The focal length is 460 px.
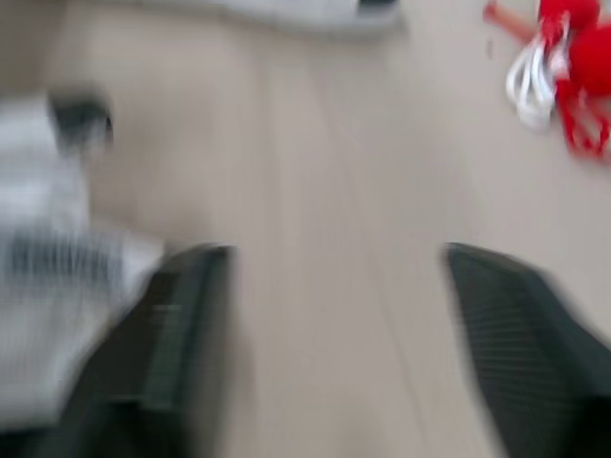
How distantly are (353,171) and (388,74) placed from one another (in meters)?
0.10

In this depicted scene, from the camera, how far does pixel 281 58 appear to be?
0.27m

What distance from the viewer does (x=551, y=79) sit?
0.36 meters

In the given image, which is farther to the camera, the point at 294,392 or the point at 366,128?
the point at 366,128

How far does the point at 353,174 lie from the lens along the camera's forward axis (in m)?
0.24

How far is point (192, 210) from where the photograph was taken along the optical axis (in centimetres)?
19.7

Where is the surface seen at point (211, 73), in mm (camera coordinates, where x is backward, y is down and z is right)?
(-246, -85, -51)

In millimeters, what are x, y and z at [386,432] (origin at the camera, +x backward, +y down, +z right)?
(-177, 77, 31)

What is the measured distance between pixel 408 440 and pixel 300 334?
0.188 ft

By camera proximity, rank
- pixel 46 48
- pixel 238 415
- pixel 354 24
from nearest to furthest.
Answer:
pixel 238 415, pixel 46 48, pixel 354 24

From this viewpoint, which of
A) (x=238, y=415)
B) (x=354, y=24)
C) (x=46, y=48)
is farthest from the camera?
(x=354, y=24)

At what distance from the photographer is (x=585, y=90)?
0.37 m

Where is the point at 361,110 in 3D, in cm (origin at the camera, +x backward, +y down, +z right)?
(-27.4, -7.1, 3.3)

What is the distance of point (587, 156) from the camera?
332 millimetres

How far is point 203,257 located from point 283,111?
7.13 inches

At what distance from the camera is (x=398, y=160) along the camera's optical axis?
26.1 cm

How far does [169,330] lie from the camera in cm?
6.5

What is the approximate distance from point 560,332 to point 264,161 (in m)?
0.18

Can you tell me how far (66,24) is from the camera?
8.97 inches

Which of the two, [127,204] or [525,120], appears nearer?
[127,204]

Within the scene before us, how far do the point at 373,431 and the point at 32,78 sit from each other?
0.695 ft

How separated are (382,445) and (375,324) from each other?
4.8 cm
